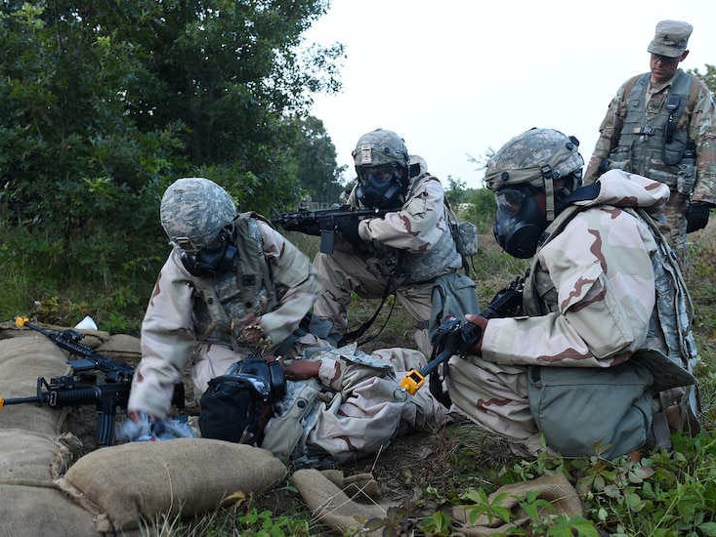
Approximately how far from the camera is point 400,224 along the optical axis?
4.38 meters

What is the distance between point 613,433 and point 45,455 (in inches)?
90.8

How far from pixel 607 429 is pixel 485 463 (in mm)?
732

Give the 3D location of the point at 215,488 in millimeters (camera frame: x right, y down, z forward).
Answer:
(-538, 831, 2446)

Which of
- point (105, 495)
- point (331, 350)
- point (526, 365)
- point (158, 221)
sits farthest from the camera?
point (158, 221)

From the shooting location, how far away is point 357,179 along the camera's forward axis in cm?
480

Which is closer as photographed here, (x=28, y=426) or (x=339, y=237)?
(x=28, y=426)

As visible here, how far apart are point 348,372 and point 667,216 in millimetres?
3175

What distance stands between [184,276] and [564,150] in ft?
6.64

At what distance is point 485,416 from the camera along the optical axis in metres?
2.82

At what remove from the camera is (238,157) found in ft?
22.2

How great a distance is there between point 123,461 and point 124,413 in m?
1.50

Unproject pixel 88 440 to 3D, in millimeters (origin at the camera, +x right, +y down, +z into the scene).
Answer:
(-1461, 934, 3511)

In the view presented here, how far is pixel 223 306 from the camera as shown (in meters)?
3.62

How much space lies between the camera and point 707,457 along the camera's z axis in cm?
252

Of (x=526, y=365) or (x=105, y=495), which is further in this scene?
(x=526, y=365)

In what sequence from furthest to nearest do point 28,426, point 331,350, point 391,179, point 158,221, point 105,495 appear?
point 158,221
point 391,179
point 331,350
point 28,426
point 105,495

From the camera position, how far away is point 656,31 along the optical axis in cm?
472

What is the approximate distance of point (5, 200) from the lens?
18.8 ft

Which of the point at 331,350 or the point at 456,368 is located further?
the point at 331,350

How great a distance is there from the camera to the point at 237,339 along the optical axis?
359 centimetres

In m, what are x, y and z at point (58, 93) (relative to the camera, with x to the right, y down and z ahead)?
(-2.57, -1.50, 5.55)

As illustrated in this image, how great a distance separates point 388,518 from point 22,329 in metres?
3.21
